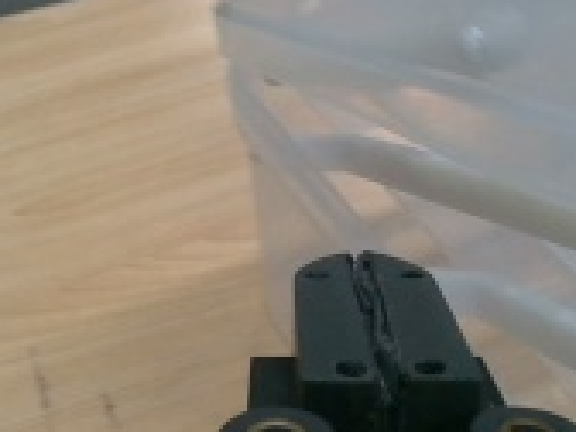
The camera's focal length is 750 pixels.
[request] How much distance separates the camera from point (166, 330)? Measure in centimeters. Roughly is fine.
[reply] Approx. 29 centimeters.
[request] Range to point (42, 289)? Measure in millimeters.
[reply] Approx. 303 millimeters.
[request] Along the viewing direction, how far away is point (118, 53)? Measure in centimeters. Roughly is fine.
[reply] Approx. 43 centimeters.
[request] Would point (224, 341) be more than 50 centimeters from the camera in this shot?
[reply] Nope.
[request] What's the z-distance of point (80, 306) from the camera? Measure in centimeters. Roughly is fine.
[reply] Approx. 30 centimeters.
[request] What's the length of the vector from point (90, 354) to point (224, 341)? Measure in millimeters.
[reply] Approx. 51 millimeters.
